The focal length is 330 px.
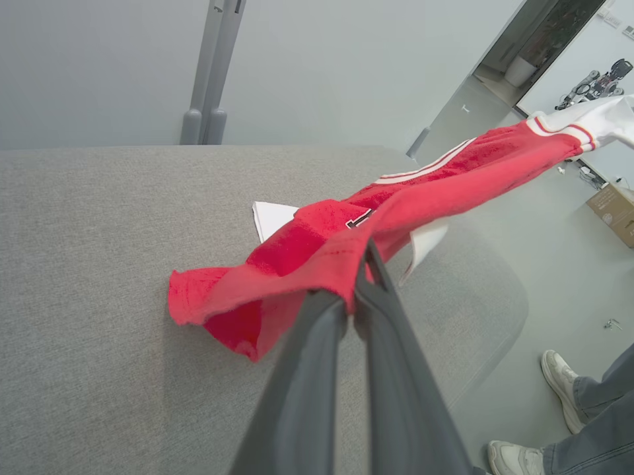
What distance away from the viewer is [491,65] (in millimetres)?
4270

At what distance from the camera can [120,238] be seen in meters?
0.348

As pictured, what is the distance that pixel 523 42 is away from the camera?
3873 mm

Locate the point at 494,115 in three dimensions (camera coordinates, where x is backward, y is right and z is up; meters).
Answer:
(-3.147, 1.847, 1.274)

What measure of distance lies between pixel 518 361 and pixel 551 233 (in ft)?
3.974

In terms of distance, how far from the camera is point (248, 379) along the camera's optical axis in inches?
12.42

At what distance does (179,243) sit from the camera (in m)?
0.372

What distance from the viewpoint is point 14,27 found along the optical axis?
0.484m

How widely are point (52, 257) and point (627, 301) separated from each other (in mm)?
2459

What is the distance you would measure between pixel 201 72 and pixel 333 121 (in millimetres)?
474

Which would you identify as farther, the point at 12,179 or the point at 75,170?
the point at 75,170

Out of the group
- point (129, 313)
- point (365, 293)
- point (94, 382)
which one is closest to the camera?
point (365, 293)

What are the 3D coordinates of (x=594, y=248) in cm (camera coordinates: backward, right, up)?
(-197.3, 184.9, -7.6)

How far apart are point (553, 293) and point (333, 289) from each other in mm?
1741

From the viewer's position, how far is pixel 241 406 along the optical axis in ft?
0.988

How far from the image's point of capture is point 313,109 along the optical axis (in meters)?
0.969

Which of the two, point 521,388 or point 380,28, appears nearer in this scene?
point 380,28

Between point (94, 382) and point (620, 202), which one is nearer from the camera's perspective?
point (94, 382)

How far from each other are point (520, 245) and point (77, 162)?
1808 mm

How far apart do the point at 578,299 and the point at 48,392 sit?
1.930 m

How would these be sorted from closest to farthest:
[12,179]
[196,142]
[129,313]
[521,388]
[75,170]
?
[129,313], [12,179], [75,170], [196,142], [521,388]

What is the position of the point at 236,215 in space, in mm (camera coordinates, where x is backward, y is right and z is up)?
(-429, -105, 29)

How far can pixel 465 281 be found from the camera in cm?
56.7
